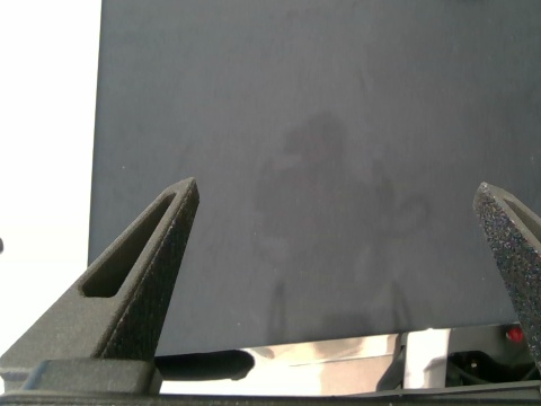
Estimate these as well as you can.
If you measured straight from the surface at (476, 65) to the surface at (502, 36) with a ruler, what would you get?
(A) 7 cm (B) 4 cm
(B)
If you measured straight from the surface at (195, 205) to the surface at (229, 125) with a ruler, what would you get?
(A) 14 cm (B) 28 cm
(B)
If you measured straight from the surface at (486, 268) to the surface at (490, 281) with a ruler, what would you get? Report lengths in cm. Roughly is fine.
1 cm.
